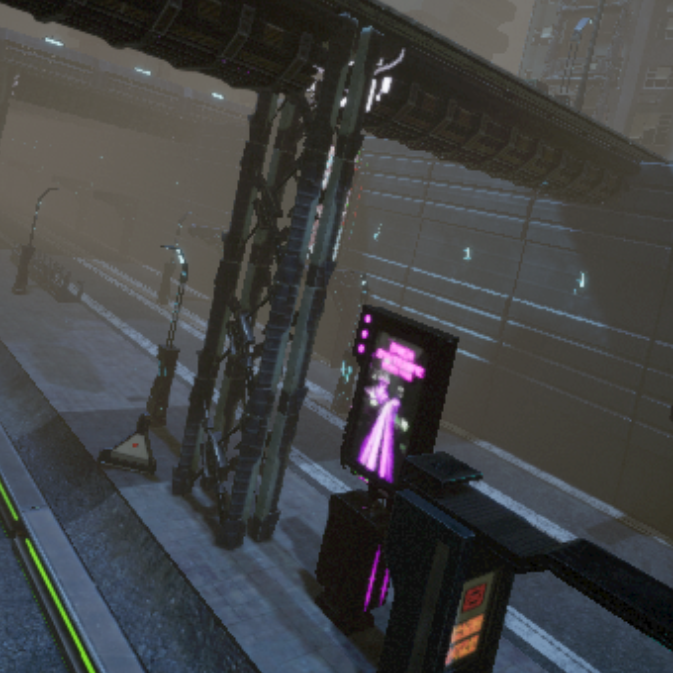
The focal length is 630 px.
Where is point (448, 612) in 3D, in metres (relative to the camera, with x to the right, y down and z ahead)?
(1.79, 4.17, 10.45)

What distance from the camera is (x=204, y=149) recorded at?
46154 mm

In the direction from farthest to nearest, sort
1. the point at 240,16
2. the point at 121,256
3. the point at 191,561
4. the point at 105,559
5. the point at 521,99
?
the point at 121,256 → the point at 521,99 → the point at 105,559 → the point at 191,561 → the point at 240,16

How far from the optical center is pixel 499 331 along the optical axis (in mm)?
25640

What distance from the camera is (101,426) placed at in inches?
804

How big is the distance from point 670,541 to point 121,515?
16.1 meters

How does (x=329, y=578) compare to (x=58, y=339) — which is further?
(x=58, y=339)

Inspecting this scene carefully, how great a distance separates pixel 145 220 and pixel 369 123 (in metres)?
41.9

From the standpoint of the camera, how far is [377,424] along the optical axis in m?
13.0

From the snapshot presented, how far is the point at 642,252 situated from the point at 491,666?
14.8m

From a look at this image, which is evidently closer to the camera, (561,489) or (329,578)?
(329,578)

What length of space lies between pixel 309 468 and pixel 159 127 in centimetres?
3416

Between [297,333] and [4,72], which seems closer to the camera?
[297,333]

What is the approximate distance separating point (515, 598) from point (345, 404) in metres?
11.5

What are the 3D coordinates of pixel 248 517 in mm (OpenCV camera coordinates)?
(-1879, 3920, 15328)

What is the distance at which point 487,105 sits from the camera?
15.5 metres

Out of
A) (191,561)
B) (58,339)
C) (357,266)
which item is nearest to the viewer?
(191,561)

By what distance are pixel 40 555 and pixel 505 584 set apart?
31.2ft

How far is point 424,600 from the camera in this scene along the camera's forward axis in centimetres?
1086

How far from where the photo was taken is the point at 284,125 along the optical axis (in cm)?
1571

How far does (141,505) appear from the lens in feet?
53.9

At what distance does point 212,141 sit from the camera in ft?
149

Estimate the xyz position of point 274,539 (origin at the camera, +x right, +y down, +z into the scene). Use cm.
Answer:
(-136, 462, 1607)
